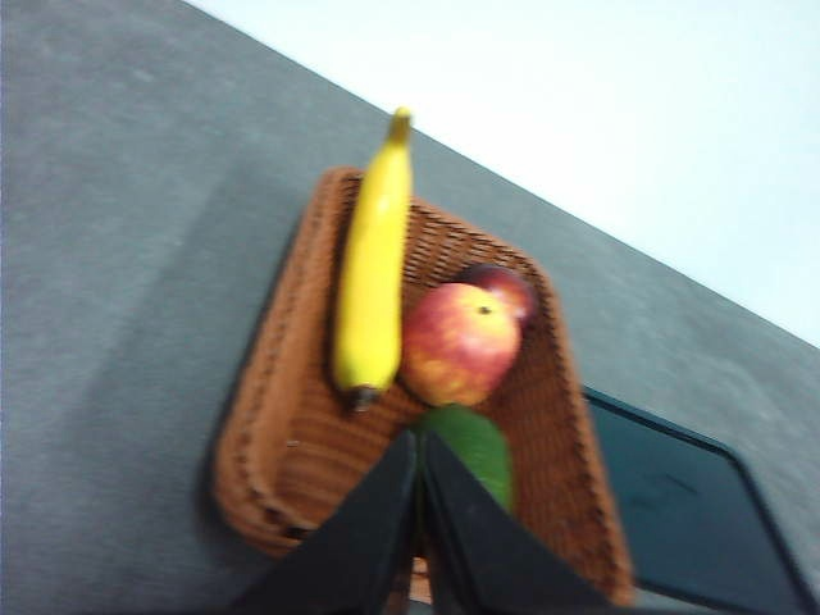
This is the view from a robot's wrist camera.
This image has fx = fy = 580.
[request] Which half of the picture would contain the part of the black tray located at (x=707, y=545), right or left, after a flip that keeps the top and bottom edges where they are?
[A] right [B] left
[reply] B
[request] When the black tray located at (x=707, y=545) is dragged toward the photo's centre, which side of it leads, right or left?
[A] right [B] left
[reply] B
